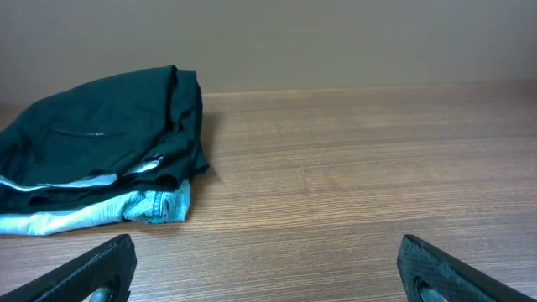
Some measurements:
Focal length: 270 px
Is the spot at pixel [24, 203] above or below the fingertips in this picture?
above

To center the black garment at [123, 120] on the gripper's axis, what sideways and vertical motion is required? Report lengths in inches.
left by 8.3, down by 2.4

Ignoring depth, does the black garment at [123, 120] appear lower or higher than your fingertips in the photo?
higher

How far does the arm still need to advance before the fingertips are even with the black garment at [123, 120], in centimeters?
30.1

